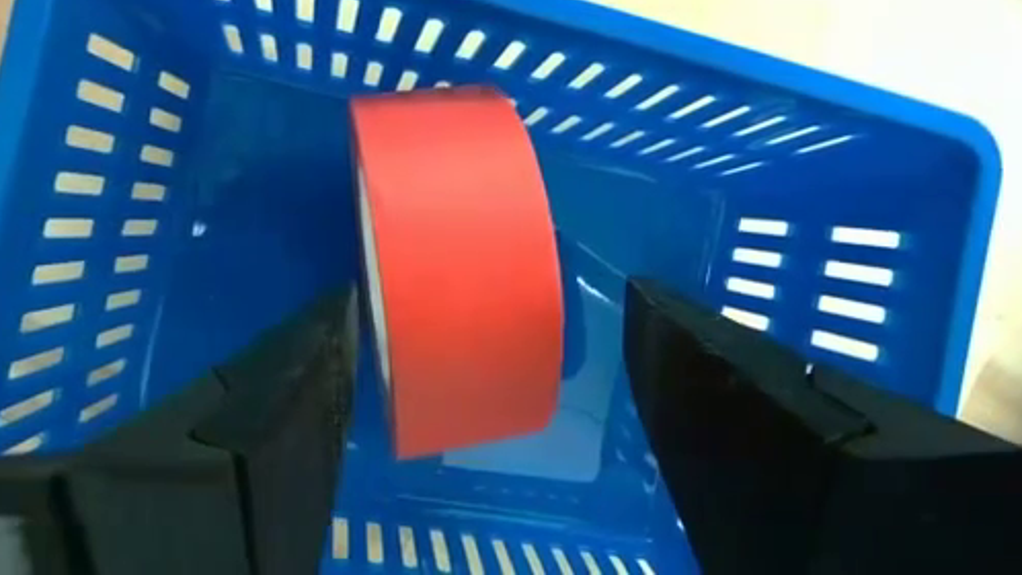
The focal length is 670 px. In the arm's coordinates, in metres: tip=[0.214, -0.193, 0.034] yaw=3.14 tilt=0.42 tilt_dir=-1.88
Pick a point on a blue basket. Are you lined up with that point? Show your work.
Blue basket: at (758, 181)
Going straight down, the gripper lands at: (462, 292)
Gap right in the image ≈ 0.067 m
Gap up in the image ≈ 0.026 m
Image right, in the arm's axes = (cos(yaw), sin(yaw)) = (cos(3.14), sin(3.14)) = (-1.000, 0.002)
Image up, in the arm's axes = (-sin(yaw), cos(yaw)) = (-0.002, -1.000)
Move = gap right * image right + gap up * image up = 0.067 * (-1.000, 0.002) + 0.026 * (-0.002, -1.000) = (-0.067, -0.026) m
Target = tip + move = (0.214, -0.193) + (-0.067, -0.026) = (0.147, -0.219) m
Length of the move = sqrt((-0.067)^2 + (-0.026)^2) = 0.072 m
Lined up (within 0.02 m)? 0.072 >= 0.02, so no
